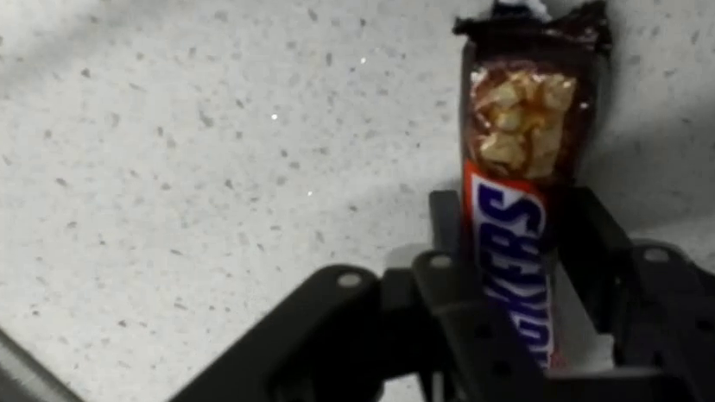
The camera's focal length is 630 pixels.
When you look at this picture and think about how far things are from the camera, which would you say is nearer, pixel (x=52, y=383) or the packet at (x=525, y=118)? the packet at (x=525, y=118)
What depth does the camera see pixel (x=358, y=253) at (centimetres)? 18.8 centimetres
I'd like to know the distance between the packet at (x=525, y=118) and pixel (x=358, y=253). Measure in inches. 2.8 inches
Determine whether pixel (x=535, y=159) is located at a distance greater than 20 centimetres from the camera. no
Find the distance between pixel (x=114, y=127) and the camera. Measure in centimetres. 17.0 centimetres
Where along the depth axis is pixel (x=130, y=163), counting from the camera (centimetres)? 17.6 centimetres
